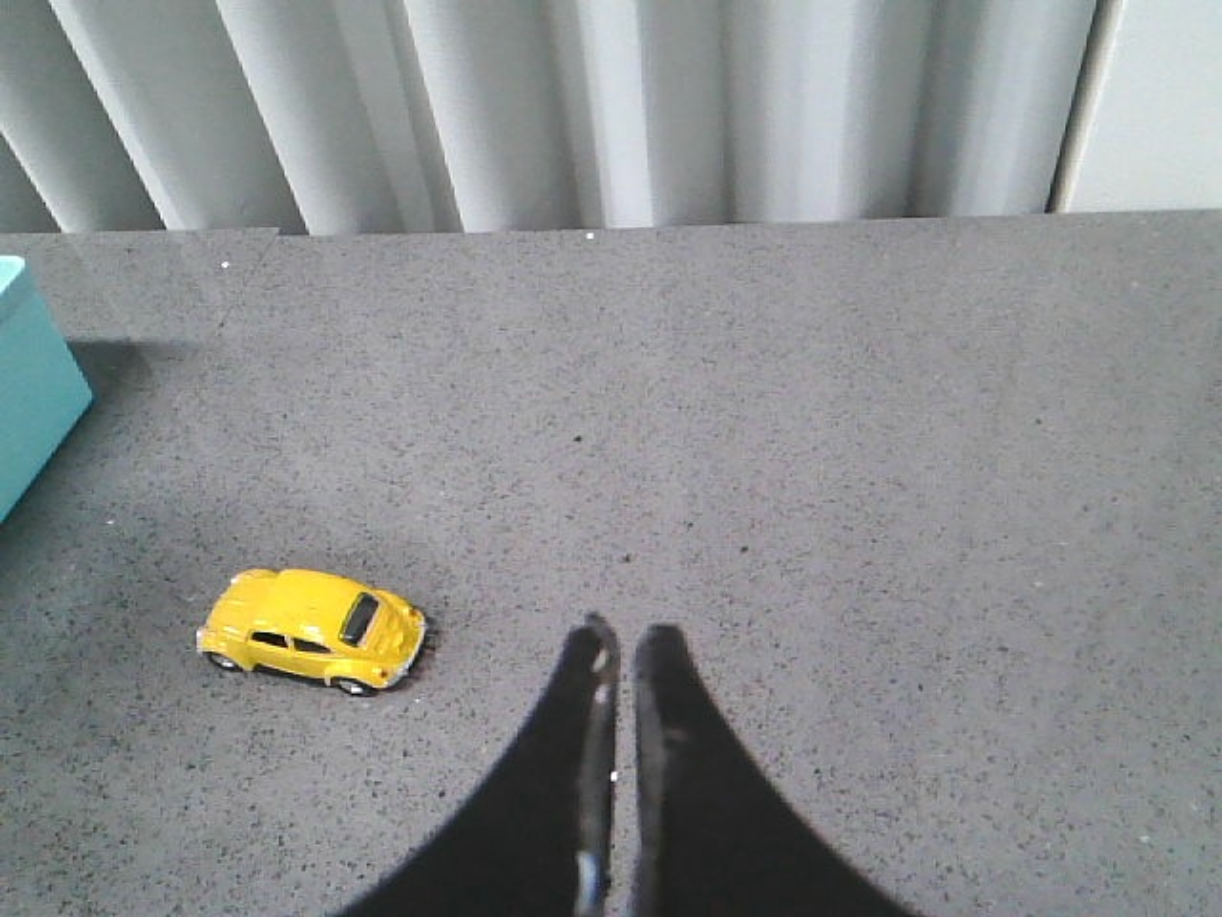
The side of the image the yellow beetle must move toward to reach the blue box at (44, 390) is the left.
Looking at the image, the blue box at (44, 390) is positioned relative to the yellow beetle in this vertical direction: up.
